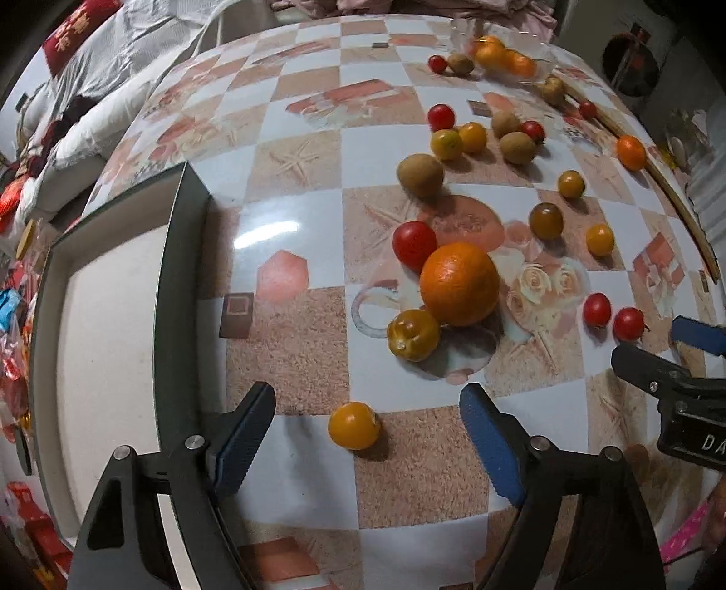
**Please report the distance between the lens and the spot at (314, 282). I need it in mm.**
Looks like 144mm.

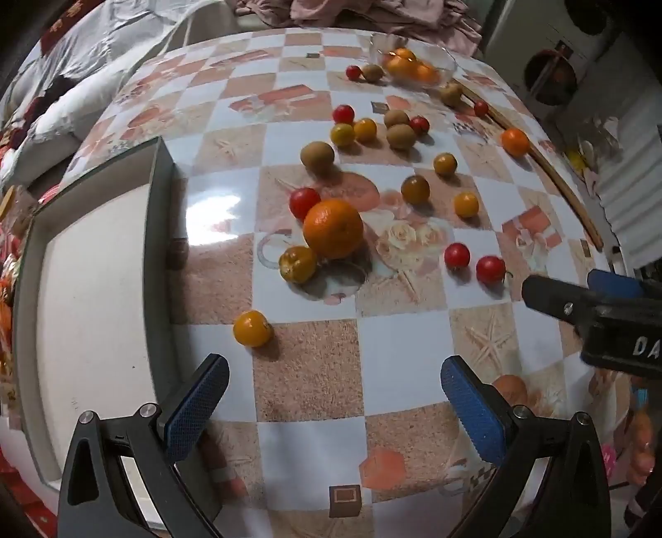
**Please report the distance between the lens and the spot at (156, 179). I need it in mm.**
Looks like 149mm.

